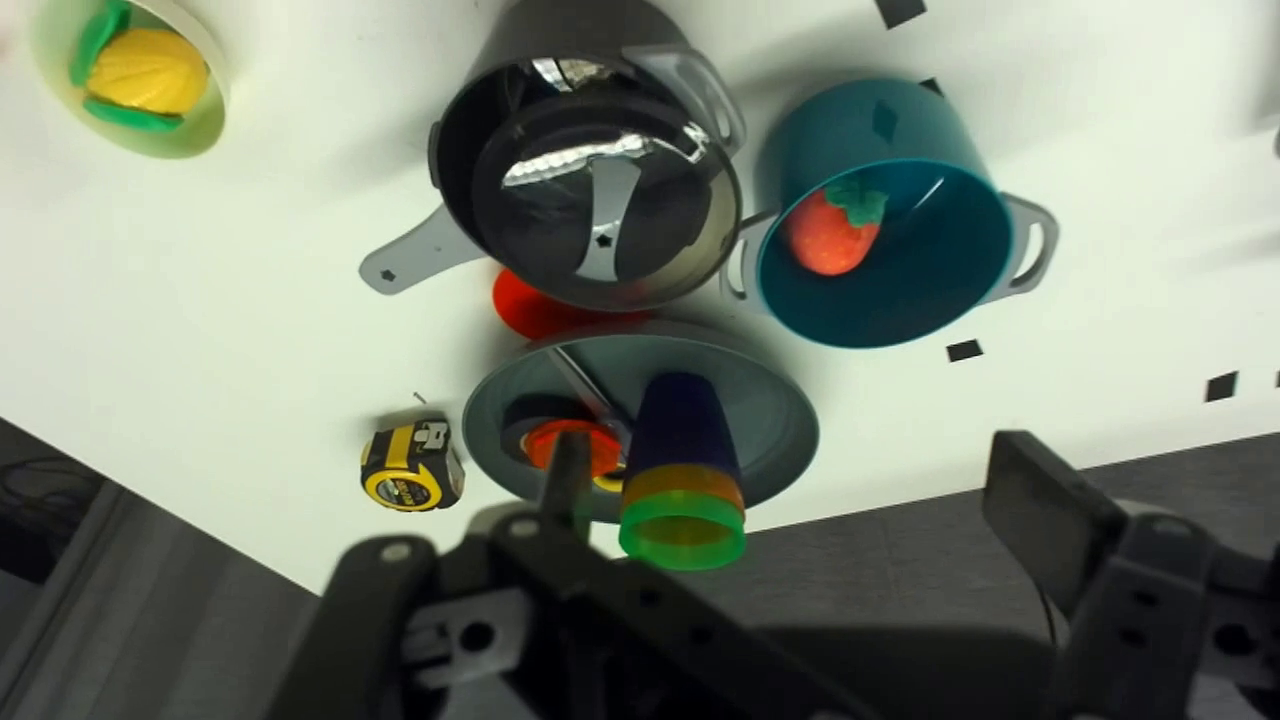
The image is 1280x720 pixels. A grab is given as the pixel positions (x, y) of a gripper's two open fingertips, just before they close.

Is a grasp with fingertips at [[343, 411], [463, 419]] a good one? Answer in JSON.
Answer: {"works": false, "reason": "misses"}

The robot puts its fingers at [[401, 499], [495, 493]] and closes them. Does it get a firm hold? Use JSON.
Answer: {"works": false, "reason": "misses"}

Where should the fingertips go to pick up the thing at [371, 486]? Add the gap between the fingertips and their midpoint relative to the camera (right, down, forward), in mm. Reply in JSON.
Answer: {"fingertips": [[362, 439], [473, 473]], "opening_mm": 90, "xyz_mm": [-178, 76, 585]}

